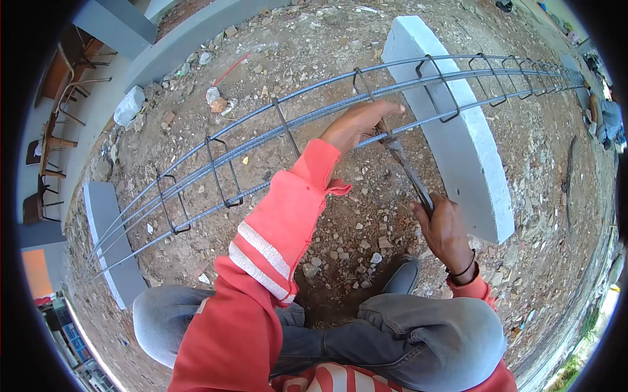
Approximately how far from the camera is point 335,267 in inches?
21.92

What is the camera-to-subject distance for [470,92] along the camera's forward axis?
31.3 centimetres

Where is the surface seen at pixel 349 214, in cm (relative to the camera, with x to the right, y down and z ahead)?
(6.6, 4.4, 55.2)

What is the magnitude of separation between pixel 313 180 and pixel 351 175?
1.005ft

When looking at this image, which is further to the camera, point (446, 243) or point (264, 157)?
point (264, 157)

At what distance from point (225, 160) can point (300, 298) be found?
46.5 cm

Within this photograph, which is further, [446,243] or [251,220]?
[446,243]

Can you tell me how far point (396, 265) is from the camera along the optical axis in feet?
1.750

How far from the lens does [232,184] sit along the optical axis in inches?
22.70

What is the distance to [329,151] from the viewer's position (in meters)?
0.262

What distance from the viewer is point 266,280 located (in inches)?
8.46

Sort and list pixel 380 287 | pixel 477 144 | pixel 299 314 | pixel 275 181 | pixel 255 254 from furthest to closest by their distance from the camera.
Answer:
1. pixel 380 287
2. pixel 299 314
3. pixel 477 144
4. pixel 275 181
5. pixel 255 254

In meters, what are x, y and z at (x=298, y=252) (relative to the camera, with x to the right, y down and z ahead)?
(-0.036, 0.074, 0.262)

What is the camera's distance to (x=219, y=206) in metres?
0.331

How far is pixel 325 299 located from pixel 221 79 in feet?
2.744

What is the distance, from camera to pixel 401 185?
0.536m

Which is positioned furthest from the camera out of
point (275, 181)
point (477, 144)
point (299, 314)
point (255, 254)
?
point (299, 314)

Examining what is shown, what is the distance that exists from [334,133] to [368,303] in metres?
0.433

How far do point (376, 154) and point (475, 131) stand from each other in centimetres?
28.2

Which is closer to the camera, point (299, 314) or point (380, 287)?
point (299, 314)

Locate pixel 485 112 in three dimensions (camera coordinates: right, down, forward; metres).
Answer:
(0.586, -0.313, 0.508)

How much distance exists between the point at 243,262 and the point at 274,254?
0.037 meters

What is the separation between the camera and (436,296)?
553 millimetres
